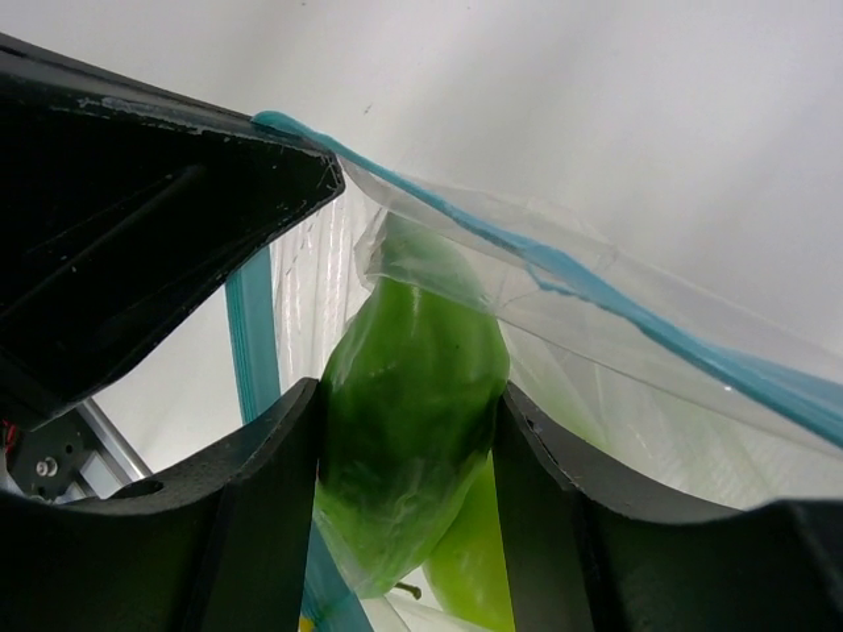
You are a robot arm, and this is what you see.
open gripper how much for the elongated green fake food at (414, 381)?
41mm.
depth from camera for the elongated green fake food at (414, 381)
117mm.
